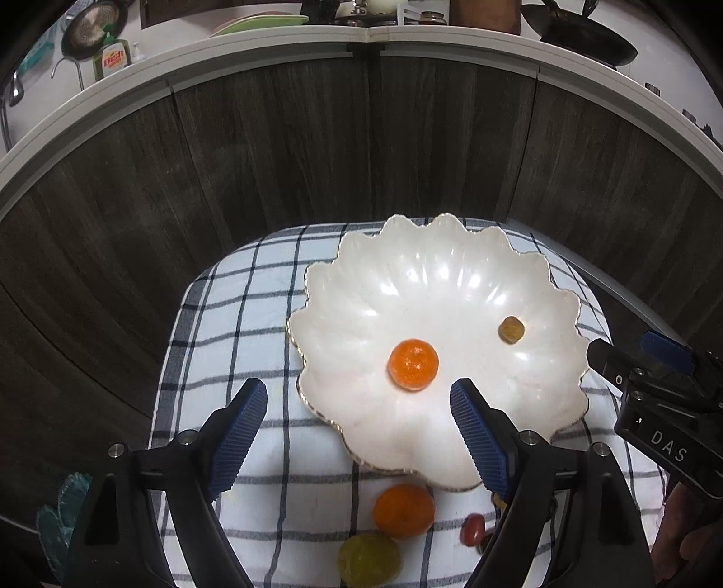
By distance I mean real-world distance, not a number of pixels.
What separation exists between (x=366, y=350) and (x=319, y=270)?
3.63 inches

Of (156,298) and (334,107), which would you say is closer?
(156,298)

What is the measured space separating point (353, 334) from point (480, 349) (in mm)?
134

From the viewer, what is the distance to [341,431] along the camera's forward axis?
177mm

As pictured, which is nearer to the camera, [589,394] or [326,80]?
[589,394]

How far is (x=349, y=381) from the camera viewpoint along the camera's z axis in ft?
0.803

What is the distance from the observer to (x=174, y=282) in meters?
0.439

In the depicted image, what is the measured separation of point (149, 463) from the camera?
54 millimetres

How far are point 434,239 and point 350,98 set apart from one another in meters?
0.456

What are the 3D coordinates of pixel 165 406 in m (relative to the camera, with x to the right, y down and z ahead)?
(-0.206, 0.106, 0.232)

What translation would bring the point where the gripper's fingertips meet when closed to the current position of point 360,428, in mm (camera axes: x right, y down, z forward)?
(3, 57, 68)

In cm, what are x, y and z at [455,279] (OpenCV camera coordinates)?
(11.8, -3.4, 31.9)

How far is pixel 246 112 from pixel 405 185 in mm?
430

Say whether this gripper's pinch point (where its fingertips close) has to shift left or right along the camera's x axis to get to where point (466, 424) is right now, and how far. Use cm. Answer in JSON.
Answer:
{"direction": "right", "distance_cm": 4.2}

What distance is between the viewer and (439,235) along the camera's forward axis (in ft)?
1.029

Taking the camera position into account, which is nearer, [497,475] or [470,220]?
[497,475]

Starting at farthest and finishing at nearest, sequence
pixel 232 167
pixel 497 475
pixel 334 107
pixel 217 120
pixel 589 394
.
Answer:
pixel 334 107 > pixel 232 167 > pixel 217 120 > pixel 589 394 > pixel 497 475

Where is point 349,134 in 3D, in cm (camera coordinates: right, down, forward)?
(-2.0, -41.5, 57.2)

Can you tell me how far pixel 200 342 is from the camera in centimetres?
28.8

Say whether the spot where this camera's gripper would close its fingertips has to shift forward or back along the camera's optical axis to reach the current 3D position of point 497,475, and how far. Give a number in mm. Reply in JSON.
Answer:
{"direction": "back", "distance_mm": 67}

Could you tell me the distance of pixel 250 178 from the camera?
457 mm

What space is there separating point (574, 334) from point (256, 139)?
0.560m

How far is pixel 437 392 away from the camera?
24.2 cm

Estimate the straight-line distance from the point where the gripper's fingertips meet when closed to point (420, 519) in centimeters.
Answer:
12.6

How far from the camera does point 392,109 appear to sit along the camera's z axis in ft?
1.725

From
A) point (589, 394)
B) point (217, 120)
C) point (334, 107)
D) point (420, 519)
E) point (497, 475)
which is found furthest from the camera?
point (334, 107)

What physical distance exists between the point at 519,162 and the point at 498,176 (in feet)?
0.199
